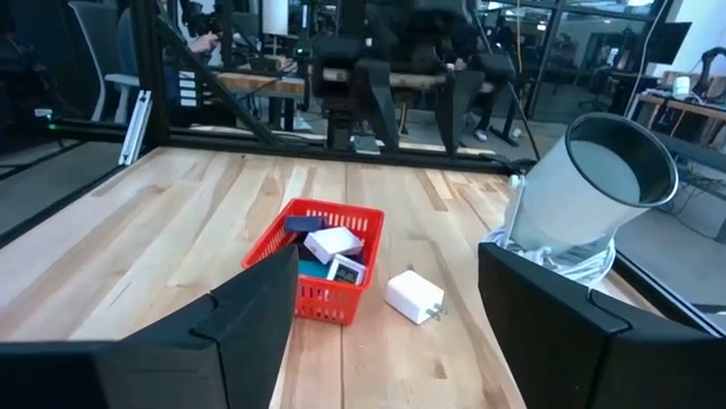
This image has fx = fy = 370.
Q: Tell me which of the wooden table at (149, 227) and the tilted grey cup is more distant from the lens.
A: My answer is the wooden table.
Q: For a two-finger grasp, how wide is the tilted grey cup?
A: roughly 9.9 centimetres
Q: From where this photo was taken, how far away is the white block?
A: Somewhere near 38.8 centimetres.
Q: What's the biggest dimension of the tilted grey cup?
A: 15.7 centimetres, roughly.
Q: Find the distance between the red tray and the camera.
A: 38.8 centimetres, roughly.
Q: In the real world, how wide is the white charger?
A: The white charger: about 5.8 centimetres.
